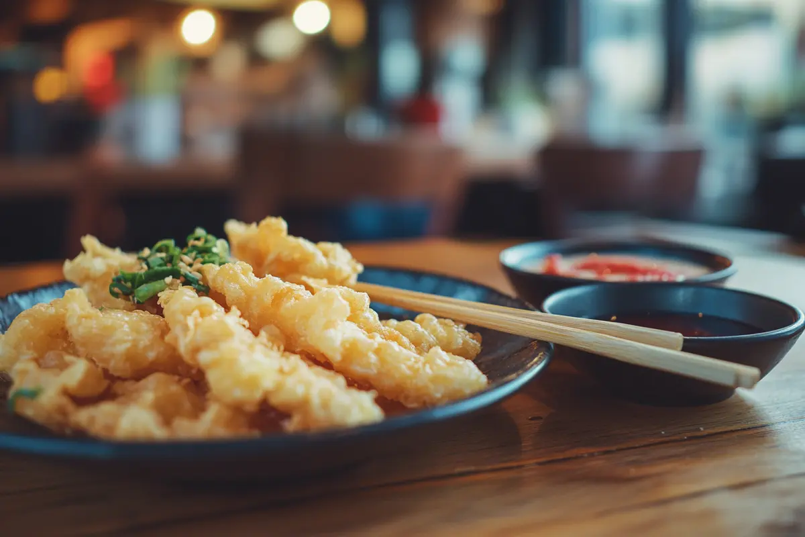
The fried tempura piece at x=345, y=337 lies at roughly 39.3cm from the camera.
Depth-wise, of the pair of chopsticks and the black sauce bowl at x=649, y=249, the nearer is the pair of chopsticks.
The depth of the point at x=526, y=437 is 40.7cm.
Looking through the camera, the point at x=242, y=448 is about 33.1cm away.
In this image, the depth of the chopped green onion garnish at x=170, y=266 is roughly 43.7cm.
